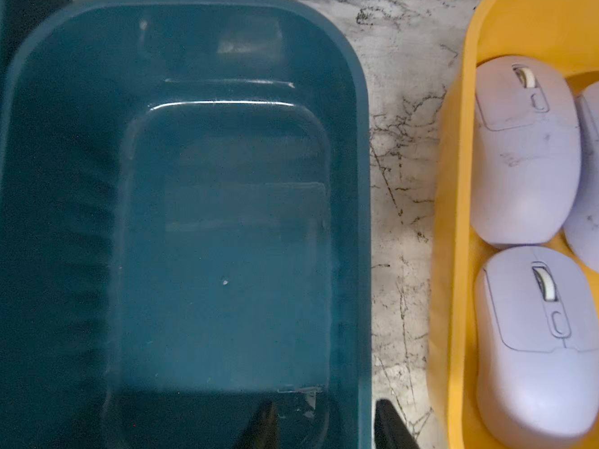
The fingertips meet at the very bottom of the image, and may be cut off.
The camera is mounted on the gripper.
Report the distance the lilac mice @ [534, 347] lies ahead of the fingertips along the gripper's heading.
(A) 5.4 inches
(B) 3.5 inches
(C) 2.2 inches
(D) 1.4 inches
C
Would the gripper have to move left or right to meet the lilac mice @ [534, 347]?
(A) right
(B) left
A
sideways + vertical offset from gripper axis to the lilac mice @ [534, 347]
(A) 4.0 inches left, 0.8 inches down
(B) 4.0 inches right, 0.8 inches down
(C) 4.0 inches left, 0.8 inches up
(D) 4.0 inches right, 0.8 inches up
B
